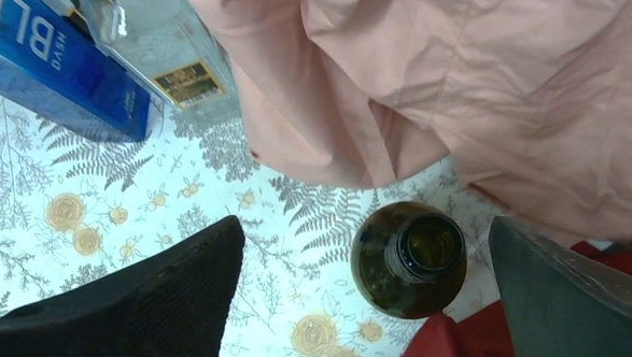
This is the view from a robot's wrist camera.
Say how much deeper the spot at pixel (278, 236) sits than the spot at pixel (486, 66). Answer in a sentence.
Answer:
With the spot at pixel (486, 66) set to zero depth, the spot at pixel (278, 236) sits at 19.5 cm.
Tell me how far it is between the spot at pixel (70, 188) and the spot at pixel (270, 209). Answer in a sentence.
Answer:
A string stretched from the spot at pixel (70, 188) to the spot at pixel (270, 209) would measure 21.5 cm.
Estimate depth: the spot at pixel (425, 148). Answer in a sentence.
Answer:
The estimated depth of the spot at pixel (425, 148) from the camera is 46.9 cm.
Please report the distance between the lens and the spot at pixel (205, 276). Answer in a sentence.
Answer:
The spot at pixel (205, 276) has a depth from the camera of 12.0 cm.
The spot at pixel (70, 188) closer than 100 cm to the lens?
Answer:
Yes
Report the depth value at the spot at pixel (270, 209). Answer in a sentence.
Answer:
From the viewpoint of this photo, the spot at pixel (270, 209) is 49.4 cm away.
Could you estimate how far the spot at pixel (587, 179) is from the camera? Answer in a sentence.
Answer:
From the lens, the spot at pixel (587, 179) is about 36.8 cm away.
